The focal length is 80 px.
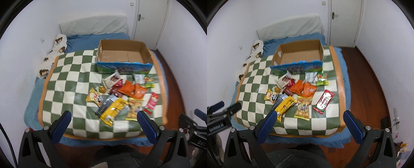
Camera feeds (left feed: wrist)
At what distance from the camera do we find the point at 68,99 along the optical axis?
369 millimetres

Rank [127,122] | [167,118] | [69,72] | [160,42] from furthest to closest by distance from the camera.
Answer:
[160,42]
[167,118]
[69,72]
[127,122]

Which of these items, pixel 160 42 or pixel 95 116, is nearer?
pixel 95 116

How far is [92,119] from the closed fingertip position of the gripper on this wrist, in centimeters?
23.5

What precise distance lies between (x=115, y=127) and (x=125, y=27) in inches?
65.37

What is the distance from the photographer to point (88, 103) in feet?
1.200

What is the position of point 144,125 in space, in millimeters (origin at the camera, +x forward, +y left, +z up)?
(88, -51, -48)

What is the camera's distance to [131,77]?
418 millimetres

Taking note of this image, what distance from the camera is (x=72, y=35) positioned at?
1.313 metres

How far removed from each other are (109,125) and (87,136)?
118 millimetres

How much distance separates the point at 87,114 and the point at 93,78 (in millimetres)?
191

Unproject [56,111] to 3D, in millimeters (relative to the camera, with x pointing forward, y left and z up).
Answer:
(339, 250, -115)

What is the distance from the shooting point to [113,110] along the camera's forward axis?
33.9 centimetres

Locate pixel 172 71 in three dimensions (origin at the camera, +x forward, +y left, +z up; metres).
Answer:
(1.321, -1.526, 0.399)

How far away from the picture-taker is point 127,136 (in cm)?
30.5

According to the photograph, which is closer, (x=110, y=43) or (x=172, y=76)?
(x=110, y=43)

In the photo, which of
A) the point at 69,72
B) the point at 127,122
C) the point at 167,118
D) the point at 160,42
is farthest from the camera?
the point at 160,42

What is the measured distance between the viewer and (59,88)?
1.276 ft

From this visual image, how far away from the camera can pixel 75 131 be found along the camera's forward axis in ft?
1.032

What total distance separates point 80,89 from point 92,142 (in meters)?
0.271

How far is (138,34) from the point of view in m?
1.287

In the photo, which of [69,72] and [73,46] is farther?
[73,46]

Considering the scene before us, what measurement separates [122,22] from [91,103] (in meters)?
1.581

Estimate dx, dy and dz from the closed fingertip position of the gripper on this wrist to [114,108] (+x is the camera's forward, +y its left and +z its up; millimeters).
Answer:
(212, -37, -51)

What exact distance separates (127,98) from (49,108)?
406 millimetres

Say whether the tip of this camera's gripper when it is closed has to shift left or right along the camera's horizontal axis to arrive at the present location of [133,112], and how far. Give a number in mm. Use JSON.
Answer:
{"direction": "right", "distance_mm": 123}

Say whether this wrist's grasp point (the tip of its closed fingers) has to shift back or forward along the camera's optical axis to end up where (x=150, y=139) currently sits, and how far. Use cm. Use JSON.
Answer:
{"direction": "back", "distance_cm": 6.2}
